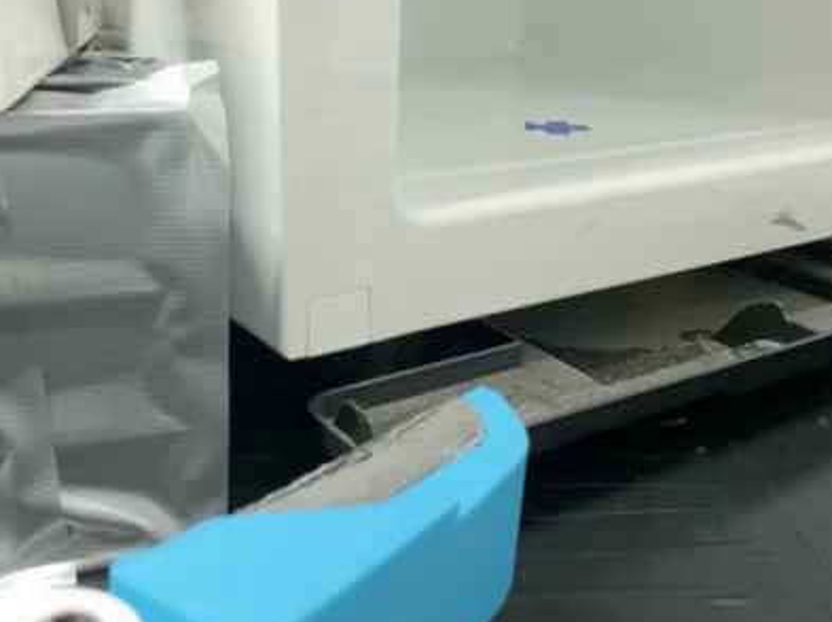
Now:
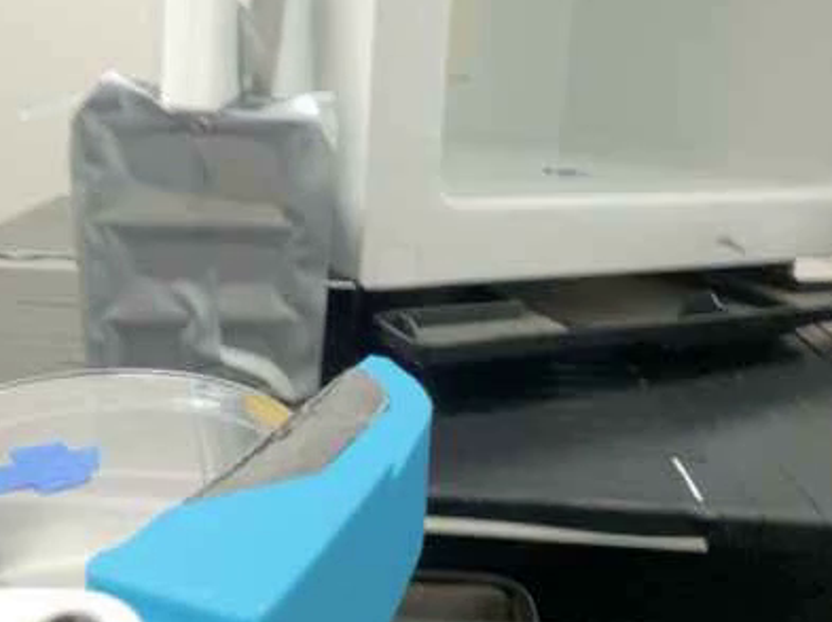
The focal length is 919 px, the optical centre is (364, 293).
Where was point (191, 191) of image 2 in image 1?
out of view
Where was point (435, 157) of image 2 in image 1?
[387, 149]
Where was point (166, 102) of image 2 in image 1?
out of view
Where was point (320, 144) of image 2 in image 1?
[198, 151]
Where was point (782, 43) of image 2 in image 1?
out of view
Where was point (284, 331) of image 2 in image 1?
[165, 450]
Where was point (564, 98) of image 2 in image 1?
[521, 7]
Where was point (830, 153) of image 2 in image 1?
out of view
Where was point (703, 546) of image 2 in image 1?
out of view
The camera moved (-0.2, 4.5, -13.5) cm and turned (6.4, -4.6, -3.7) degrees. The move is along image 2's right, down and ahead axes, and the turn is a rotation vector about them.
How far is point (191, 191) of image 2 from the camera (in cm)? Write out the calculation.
In image 1: out of view, so can't triangulate
Depth by eye ≈ 33.5 cm
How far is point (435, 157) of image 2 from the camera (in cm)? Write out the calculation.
In image 1: (387, 149)
Lens distortion: small
Without the rotation = (387, 149) rotated by (-6.4, 4.6, 3.7) degrees = (466, 256)
Parallax in y = 256 − 157 = 99 px
Pixels from centre = 256 − 293 = -37 px
Depth = (focal length × move down − pixels from centre × move ahead) / parallax = (919 × 4.5 − (-37) × (-13.5)) / 99 = (4135.5 − 499.5) / 99 = 3636 / 99 = 36.7 cm
